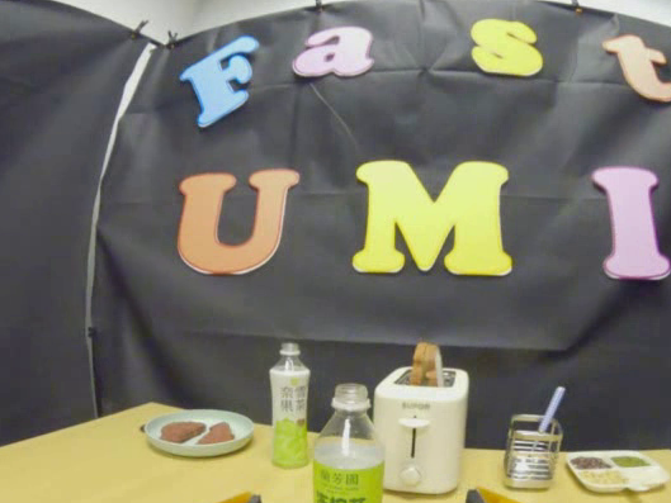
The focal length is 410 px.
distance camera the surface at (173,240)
Roughly 96.0 centimetres

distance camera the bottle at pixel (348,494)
Roughly 25.3 centimetres

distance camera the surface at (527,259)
Roughly 73.5 centimetres

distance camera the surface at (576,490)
Roughly 37.9 centimetres

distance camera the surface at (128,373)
Roughly 91.9 centimetres

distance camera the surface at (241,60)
Roughly 106.1 centimetres

